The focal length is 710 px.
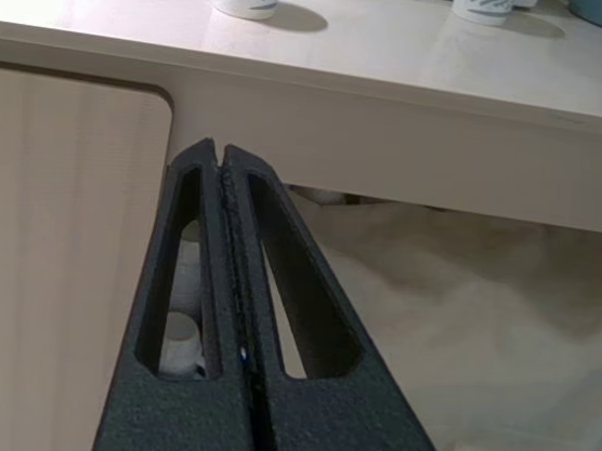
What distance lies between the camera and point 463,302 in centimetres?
85.8

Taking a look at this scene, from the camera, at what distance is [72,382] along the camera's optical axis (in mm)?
692

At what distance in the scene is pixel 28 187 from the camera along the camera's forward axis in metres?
0.553

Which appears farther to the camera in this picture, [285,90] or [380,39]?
[380,39]

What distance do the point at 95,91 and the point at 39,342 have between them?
0.907 ft

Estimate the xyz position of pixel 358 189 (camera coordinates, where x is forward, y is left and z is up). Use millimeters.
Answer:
(602, -44, 30)

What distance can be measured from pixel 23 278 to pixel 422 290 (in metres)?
0.460

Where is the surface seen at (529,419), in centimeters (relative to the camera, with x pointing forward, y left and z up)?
(90.0, -25.8, -22.4)

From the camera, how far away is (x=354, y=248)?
2.885 ft

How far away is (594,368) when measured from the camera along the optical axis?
34.82 inches

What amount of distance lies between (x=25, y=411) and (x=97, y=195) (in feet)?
0.961

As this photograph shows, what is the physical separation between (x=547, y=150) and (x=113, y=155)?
336mm

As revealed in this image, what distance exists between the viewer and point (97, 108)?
518 mm

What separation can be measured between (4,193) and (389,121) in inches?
12.28

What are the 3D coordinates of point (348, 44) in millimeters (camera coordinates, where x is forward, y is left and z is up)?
(588, -36, 147)

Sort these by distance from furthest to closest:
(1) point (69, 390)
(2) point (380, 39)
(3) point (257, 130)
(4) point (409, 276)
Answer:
(4) point (409, 276), (1) point (69, 390), (2) point (380, 39), (3) point (257, 130)

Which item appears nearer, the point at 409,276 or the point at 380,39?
the point at 380,39

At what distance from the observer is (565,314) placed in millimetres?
880

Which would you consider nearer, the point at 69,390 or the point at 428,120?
the point at 428,120

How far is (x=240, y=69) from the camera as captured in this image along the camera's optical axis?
0.522m

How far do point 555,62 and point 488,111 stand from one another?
0.462 feet

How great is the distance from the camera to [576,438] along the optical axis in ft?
2.961

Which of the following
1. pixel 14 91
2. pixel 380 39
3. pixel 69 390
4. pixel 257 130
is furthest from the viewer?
pixel 69 390
